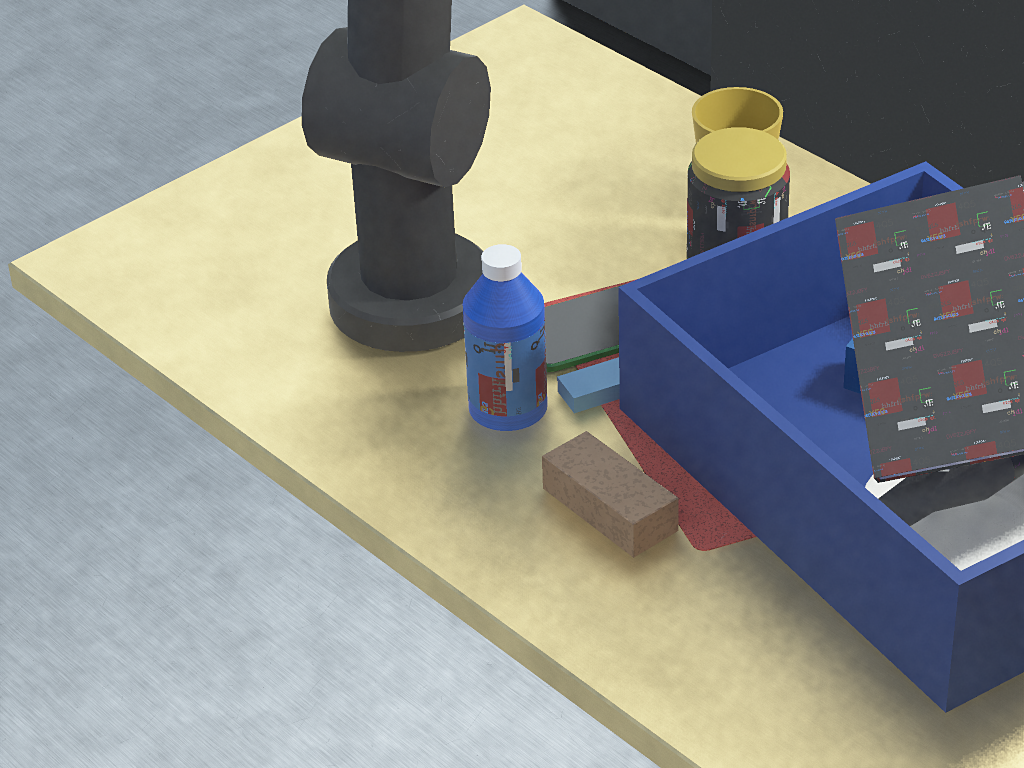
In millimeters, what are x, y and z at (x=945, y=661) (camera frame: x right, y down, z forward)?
(293, 188, 1715)

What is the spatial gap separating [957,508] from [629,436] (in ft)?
0.860

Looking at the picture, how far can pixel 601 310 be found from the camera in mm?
2097

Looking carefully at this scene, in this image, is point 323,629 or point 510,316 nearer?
point 510,316

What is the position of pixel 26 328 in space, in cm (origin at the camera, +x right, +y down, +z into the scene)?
(-70.7, -8.1, 368.8)

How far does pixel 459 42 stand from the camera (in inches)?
96.69

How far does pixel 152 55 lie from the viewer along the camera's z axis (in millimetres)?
4274

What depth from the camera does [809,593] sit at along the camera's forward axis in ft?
6.031

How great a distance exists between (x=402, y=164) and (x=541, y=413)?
224 mm

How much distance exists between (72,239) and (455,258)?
1.195 feet

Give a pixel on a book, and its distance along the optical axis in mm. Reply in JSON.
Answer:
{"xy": [939, 327], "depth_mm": 1825}

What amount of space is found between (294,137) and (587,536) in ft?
2.012

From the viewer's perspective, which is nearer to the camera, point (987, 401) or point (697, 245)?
point (987, 401)

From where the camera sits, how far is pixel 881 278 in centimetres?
185.2

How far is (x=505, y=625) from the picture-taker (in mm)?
1824

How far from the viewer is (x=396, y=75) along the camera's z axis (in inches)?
76.72

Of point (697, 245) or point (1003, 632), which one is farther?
point (697, 245)

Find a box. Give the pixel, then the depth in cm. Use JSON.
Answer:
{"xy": [610, 493], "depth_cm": 187.9}

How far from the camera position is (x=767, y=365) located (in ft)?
6.694
